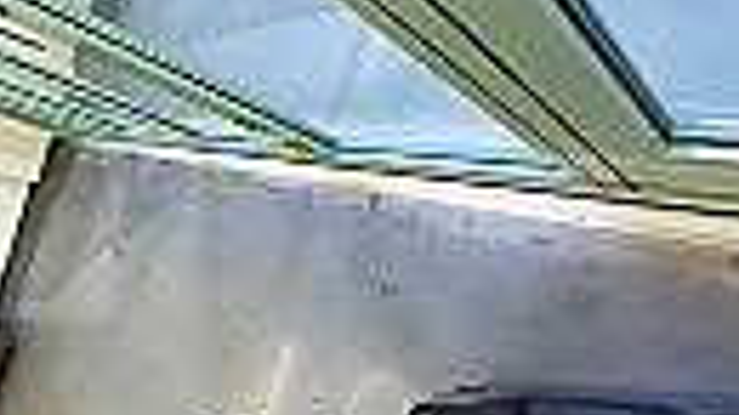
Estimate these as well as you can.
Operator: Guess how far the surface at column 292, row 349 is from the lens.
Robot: 1.63 metres.
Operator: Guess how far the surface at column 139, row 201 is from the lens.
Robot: 2.67 metres.
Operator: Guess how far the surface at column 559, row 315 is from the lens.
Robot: 1.14 metres.
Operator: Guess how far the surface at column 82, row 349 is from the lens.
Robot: 2.64 metres.
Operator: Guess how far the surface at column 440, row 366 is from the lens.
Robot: 1.28 metres.
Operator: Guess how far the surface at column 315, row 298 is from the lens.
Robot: 1.62 metres.
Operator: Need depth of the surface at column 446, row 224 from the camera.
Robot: 1.39 metres.
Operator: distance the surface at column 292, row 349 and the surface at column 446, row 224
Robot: 0.66 metres.
